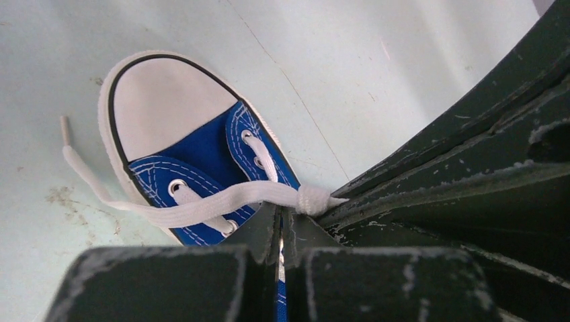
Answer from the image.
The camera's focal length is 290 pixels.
Prompt: What is the distance between the camera and the point at <448, 206>?
A: 77 millimeters
B: 37 millimeters
C: 18 millimeters
D: 9 millimeters
Response: A

Prompt: The point at <297, 231> — depth?
A: 176 millimeters
B: 347 millimeters
C: 90 millimeters
Response: C

Prompt: For this photo, is the point at <507, 304> or the point at <132, 76> closer to the camera?
A: the point at <507, 304>
B: the point at <132, 76>
Response: A

Prompt: What is the direct line distance between the point at <297, 231> and the point at <468, 214>?
A: 7 millimeters
B: 25 millimeters
C: 13 millimeters
D: 48 millimeters
Response: D

Prompt: From where this photo was taken, how far away is the point at <468, 214>?
A: 78 millimeters
B: 204 millimeters
C: 126 millimeters
Response: A

Prompt: What's the distance between the point at <507, 304> and the point at <177, 106>?
A: 157 millimeters
B: 83 millimeters
Response: A

